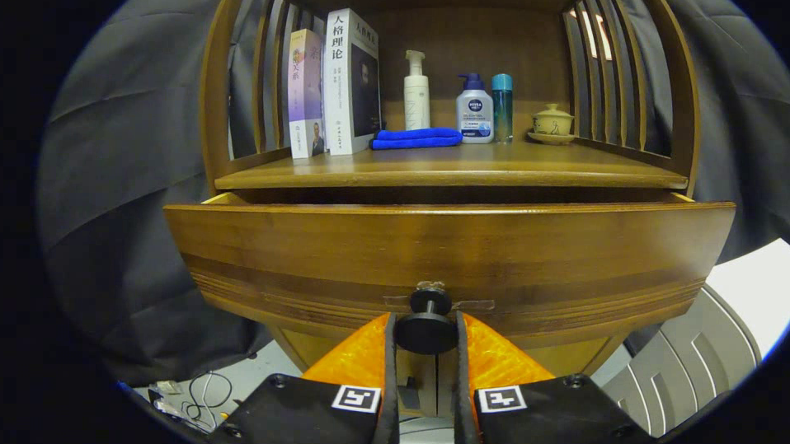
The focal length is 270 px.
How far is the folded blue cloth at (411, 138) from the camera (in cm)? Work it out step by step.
Actual size ≈ 13.5 cm
Edges: (372, 140), (463, 136)
Size in the image = √((463 - 372)² + (140 - 136)²) = 91 px
Depth = focal length × actual size / size in the image = 270 × 13.5 / 91 = 40.1 cm
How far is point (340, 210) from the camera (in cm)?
15.6
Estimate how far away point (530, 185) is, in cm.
22.4
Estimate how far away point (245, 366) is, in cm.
66.9
